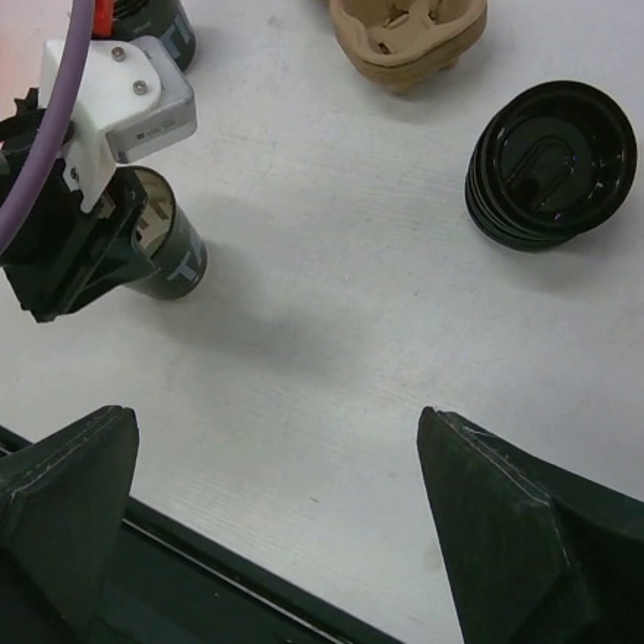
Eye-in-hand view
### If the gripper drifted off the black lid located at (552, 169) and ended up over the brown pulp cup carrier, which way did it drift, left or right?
left

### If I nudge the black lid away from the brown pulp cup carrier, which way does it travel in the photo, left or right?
right

